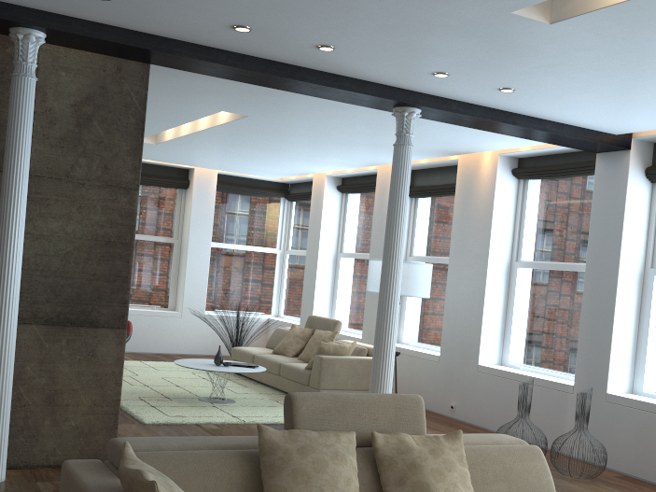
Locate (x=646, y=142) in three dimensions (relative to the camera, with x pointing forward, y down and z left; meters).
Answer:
(7.79, -0.94, -2.91)

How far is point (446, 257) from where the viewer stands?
10.5 metres

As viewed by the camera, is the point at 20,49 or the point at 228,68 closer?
the point at 20,49

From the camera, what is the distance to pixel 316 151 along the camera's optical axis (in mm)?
10215

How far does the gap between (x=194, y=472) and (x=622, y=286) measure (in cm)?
532

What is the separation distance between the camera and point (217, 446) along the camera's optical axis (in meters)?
3.76

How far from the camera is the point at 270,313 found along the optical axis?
14276mm

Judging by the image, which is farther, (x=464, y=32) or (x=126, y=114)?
(x=126, y=114)

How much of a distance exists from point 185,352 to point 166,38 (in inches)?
328

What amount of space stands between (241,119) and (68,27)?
3.31 metres

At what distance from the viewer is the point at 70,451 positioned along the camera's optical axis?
5672mm

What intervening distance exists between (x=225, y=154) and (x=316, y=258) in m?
2.36

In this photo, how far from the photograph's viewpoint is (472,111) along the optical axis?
22.3ft

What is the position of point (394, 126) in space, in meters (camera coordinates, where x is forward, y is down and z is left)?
(8.09, -1.15, -0.63)

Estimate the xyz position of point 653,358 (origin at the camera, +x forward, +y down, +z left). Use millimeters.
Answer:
(7629, 1020, -2949)

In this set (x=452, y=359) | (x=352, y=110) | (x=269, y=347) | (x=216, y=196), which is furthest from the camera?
(x=216, y=196)

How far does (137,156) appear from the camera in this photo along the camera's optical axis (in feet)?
19.3

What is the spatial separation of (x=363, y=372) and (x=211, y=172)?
5.20 metres

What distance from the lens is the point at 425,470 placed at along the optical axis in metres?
3.93

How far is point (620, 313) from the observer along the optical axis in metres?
7.68

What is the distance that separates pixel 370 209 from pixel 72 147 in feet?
22.6

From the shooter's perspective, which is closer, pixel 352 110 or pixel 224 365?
pixel 352 110

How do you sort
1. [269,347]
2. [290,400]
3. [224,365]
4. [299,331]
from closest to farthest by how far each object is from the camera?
1. [290,400]
2. [224,365]
3. [299,331]
4. [269,347]
